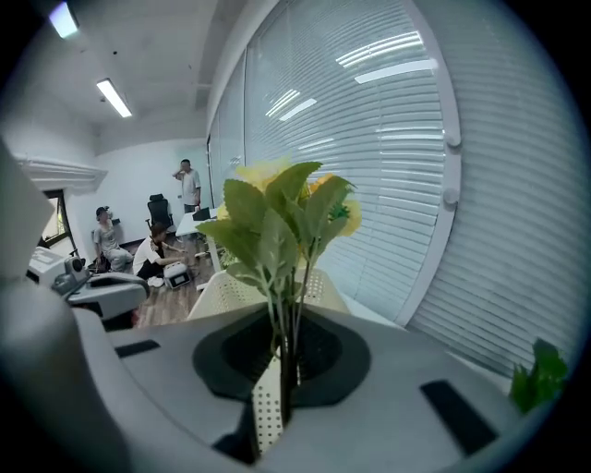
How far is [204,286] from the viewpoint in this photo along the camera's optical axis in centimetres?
140.8

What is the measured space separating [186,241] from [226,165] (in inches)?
91.32

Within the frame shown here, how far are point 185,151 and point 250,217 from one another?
14.458 feet

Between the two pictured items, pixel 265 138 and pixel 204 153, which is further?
pixel 204 153

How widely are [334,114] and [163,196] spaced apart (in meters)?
4.30

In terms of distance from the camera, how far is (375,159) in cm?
29.0

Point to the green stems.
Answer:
[282, 342]

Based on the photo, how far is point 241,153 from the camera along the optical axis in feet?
3.29

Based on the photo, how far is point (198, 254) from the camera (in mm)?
2177

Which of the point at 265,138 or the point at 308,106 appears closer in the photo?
the point at 308,106

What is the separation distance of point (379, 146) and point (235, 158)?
127.0 centimetres

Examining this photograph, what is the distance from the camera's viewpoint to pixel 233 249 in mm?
88

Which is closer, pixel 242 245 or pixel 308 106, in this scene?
pixel 242 245

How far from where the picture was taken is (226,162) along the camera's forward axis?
4.752ft

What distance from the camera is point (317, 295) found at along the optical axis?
0.32 meters

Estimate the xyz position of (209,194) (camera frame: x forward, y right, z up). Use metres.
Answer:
(3.509, -2.263, 1.154)

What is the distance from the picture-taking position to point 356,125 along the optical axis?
297mm

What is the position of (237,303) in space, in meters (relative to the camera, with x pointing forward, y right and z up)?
(0.314, -0.129, -0.168)
